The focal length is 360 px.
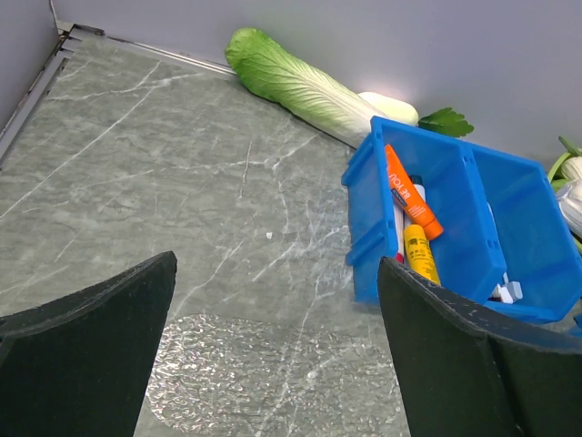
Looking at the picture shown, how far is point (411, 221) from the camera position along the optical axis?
1.752 ft

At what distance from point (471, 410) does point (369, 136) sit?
44.5 cm

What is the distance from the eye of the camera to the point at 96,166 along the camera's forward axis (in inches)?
17.68

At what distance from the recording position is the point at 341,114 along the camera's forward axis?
55.5 centimetres

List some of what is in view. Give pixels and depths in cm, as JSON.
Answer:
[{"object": "tray", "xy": [273, 382], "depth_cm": 39.1}, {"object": "toothpaste tubes", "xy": [411, 193], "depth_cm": 51.2}]

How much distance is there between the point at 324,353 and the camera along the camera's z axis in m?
0.424

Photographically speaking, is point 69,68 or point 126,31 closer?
point 69,68

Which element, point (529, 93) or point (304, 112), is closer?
point (304, 112)

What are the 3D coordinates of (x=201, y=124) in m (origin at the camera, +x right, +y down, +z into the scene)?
(-0.133, -0.145, 0.533)

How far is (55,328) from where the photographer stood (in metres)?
0.074

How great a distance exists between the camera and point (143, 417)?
1.115 feet

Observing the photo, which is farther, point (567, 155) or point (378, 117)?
point (567, 155)

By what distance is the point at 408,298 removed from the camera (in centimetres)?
10.9

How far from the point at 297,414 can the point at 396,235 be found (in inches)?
8.81

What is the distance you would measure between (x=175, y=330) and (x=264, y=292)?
4.40 inches

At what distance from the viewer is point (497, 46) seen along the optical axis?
0.557 metres

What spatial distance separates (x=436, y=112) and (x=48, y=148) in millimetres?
616

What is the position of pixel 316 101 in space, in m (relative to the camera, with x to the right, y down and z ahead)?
(0.041, -0.185, 0.552)
